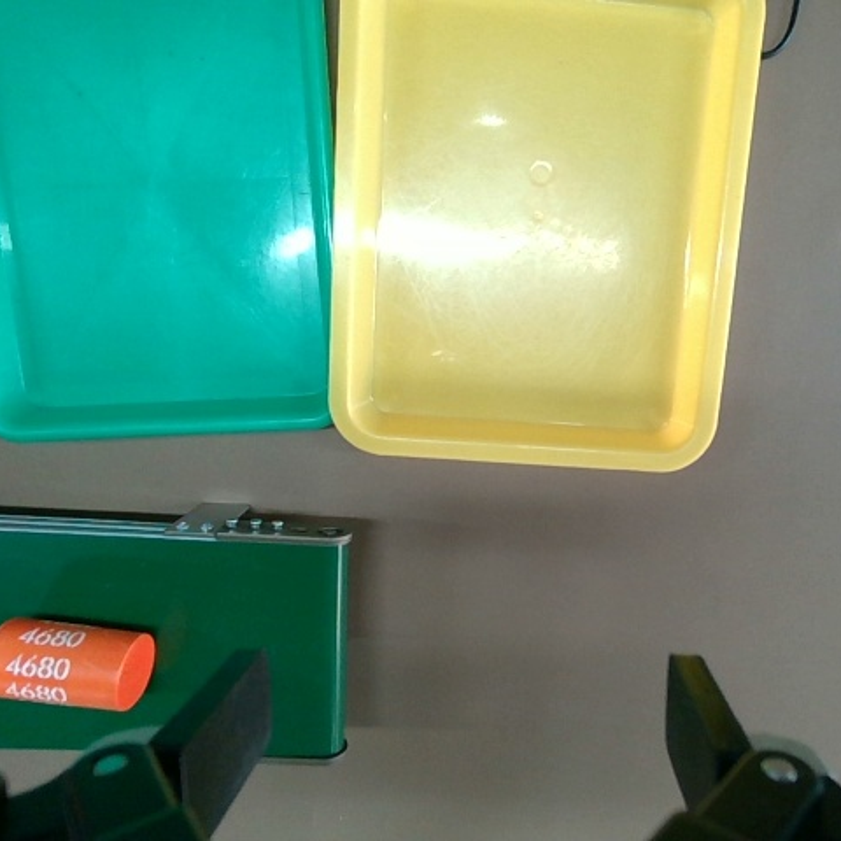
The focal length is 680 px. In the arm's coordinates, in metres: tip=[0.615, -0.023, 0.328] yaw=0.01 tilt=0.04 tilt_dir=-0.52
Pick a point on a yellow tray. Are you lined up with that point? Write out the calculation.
Yellow tray: pixel (533, 428)
Going straight down, the gripper lands at: (483, 450)
Gap right in the image ≈ 0.035 m
Gap up in the image ≈ 0.012 m
Image right, in the arm's axes = (cos(yaw), sin(yaw)) = (cos(0.01), sin(0.01)) = (1.000, 0.010)
Image up, in the arm's axes = (-sin(yaw), cos(yaw)) = (-0.010, 1.000)
Move = gap right × image right + gap up × image up = 0.035 × (1.000, 0.010) + 0.012 × (-0.010, 1.000) = (0.035, 0.012) m
Goal = tip + move = (0.615, -0.023) + (0.035, 0.012) = (0.650, -0.011) m
Distance to move = √(0.035² + 0.012²) = 0.037 m
Lined up (within 0.02 m)? 0.037 ≥ 0.02, so no
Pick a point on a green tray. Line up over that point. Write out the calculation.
Green tray: pixel (130, 412)
Going straight down, the gripper lands at: (483, 450)
Gap right in the image ≈ -0.245 m
Gap up in the image ≈ 0.029 m
Image right, in the arm's axes = (cos(yaw), sin(yaw)) = (cos(0.01), sin(0.01)) = (1.000, 0.010)
Image up, in the arm's axes = (-sin(yaw), cos(yaw)) = (-0.010, 1.000)
Move = gap right × image right + gap up × image up = -0.245 × (1.000, 0.010) + 0.029 × (-0.010, 1.000) = (-0.245, 0.027) m
Goal = tip + move = (0.615, -0.023) + (-0.245, 0.027) = (0.370, 0.004) m
Distance to move = √((-0.245)² + 0.027²) = 0.246 m
Lined up to begin with (within 0.02 m)? 0.246 ≥ 0.02, so no
